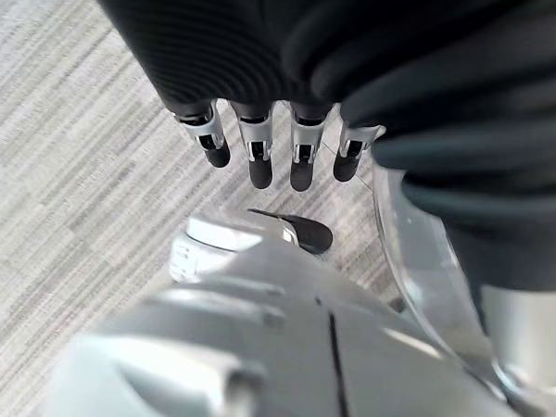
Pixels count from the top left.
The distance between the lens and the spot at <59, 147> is 53.8 cm.
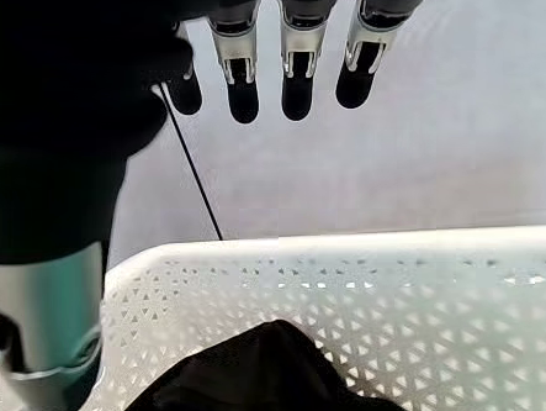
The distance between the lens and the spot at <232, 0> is 7.5 cm.
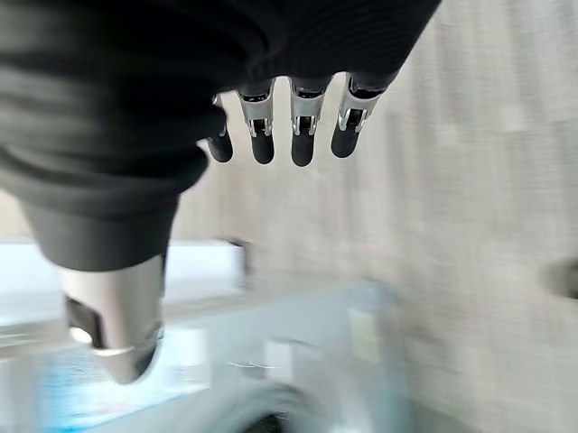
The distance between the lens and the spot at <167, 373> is 28.8 cm.
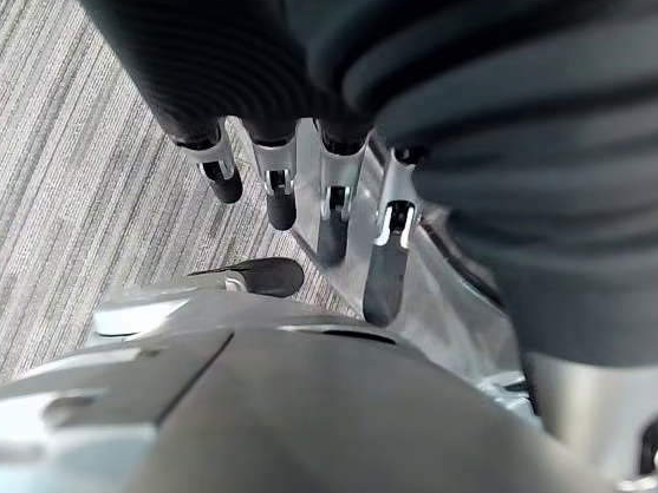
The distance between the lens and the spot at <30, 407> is 8.0 cm.
